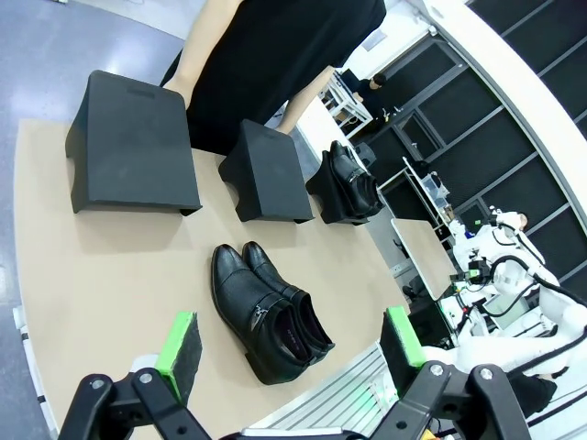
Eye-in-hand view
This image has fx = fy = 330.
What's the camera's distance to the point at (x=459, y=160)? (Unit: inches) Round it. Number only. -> 167
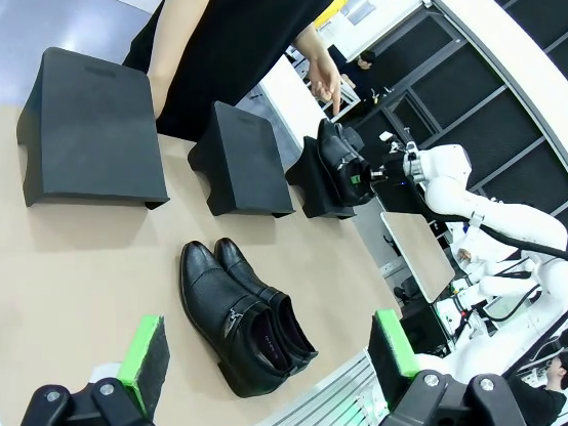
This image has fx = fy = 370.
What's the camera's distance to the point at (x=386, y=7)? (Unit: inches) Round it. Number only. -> 173
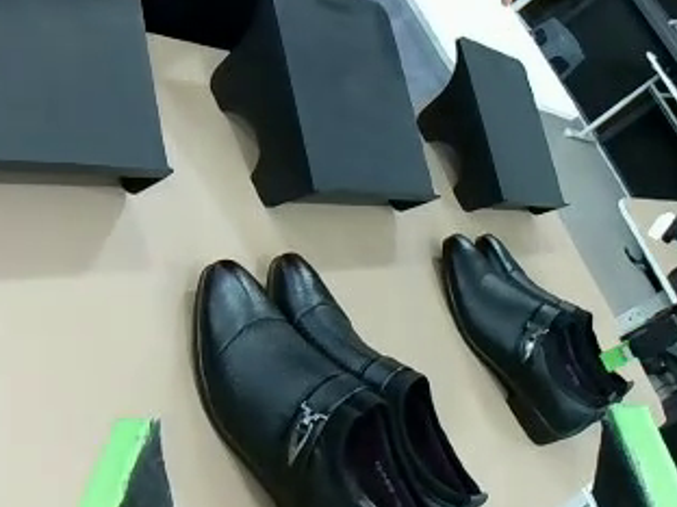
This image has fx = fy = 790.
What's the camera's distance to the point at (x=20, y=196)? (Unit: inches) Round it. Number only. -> 21
